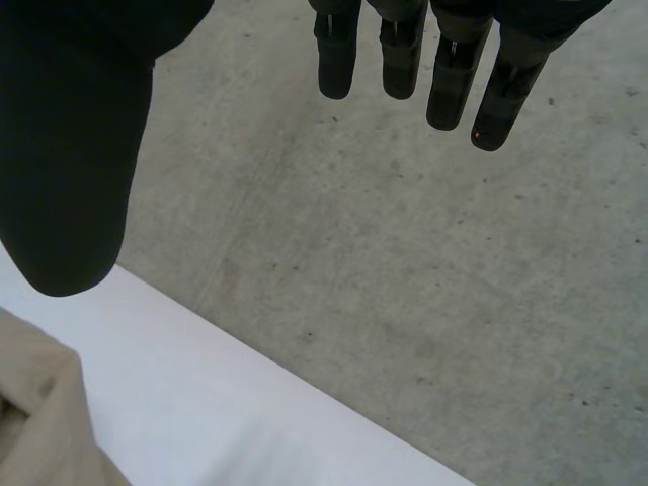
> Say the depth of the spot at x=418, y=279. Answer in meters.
about 0.654 m
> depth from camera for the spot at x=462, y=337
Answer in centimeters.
about 64.5 cm
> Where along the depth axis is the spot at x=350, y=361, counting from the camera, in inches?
about 26.9 in
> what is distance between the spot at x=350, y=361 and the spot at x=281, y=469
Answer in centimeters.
about 23.9 cm
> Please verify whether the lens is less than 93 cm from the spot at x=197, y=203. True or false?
true
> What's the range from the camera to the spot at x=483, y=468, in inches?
about 25.6 in
